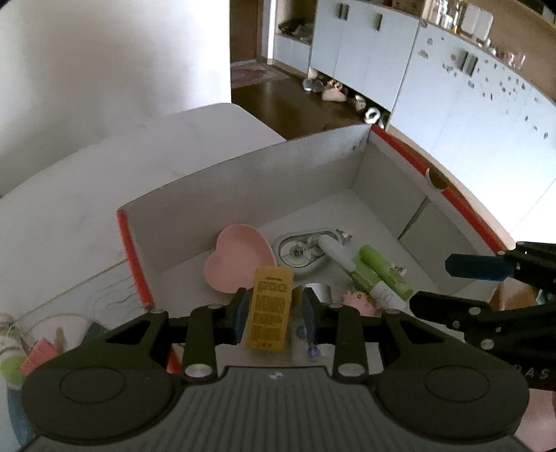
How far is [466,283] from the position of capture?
0.22 m

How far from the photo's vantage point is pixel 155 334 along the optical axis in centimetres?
7.9

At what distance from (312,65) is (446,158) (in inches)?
56.87

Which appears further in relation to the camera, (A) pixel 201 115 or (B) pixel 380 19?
(B) pixel 380 19

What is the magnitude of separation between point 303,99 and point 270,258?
2111mm

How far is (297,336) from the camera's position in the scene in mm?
222

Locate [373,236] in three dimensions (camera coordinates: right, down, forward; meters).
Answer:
(0.119, 0.006, 0.299)

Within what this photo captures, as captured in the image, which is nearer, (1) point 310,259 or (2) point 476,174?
(1) point 310,259

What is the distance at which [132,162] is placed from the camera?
0.36 m

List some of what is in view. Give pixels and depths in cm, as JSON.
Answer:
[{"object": "pink heart dish", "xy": [236, 261], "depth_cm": 25.0}, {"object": "white correction-tape dispenser", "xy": [302, 252], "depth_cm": 26.4}, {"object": "small yellow printed box", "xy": [269, 308], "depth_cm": 20.0}]

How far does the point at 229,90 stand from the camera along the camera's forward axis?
1.11 m

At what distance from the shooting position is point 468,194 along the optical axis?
4.570 feet

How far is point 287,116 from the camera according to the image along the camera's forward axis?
1.82m

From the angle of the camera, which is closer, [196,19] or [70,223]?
[70,223]

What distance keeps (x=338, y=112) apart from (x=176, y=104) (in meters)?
1.38

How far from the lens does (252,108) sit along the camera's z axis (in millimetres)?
1854

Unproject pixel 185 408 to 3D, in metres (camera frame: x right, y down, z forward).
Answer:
(-0.020, 0.039, 0.045)

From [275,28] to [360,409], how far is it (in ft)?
9.84
